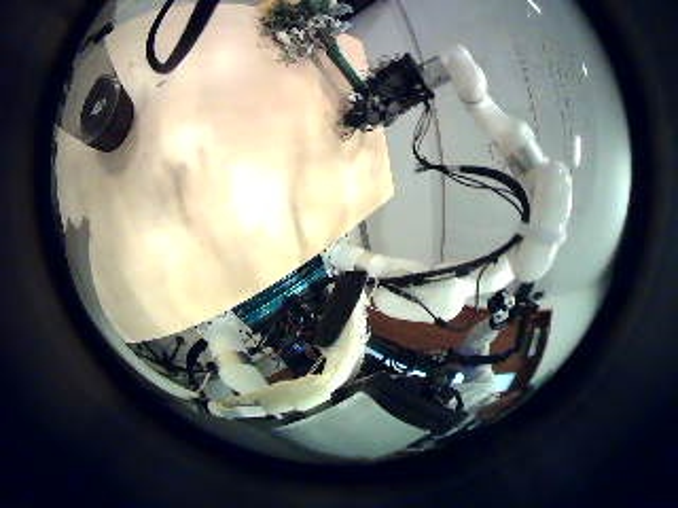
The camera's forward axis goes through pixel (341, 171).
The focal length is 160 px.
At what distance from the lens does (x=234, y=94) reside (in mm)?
285

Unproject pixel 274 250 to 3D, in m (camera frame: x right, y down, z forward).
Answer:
(-0.161, 0.190, 0.344)

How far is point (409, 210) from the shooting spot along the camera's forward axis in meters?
1.20

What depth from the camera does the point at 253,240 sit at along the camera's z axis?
12.25 inches

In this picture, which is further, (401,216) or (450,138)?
(401,216)

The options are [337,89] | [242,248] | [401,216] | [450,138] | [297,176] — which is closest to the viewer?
[242,248]

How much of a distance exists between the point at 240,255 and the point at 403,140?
111.5 cm

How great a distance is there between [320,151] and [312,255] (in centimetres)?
29.8

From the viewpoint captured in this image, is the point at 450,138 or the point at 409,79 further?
the point at 450,138

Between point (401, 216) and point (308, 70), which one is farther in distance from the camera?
point (401, 216)

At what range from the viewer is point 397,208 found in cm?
127.9

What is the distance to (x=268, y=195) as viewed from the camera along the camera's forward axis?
34.3 cm

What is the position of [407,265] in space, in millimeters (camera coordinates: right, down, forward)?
(168, 238, 352)

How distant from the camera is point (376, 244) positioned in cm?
157.1

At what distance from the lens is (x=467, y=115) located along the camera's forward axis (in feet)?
2.48

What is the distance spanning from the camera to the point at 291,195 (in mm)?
386

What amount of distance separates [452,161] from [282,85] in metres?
1.02

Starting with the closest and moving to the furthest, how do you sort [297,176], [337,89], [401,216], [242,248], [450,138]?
[242,248], [297,176], [337,89], [450,138], [401,216]

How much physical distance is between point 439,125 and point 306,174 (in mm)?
903

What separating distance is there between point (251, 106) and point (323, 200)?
0.31 m

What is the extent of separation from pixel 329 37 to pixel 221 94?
310 millimetres

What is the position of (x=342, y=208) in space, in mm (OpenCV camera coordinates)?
(2, 117, 507)

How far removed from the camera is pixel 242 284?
27.9 centimetres
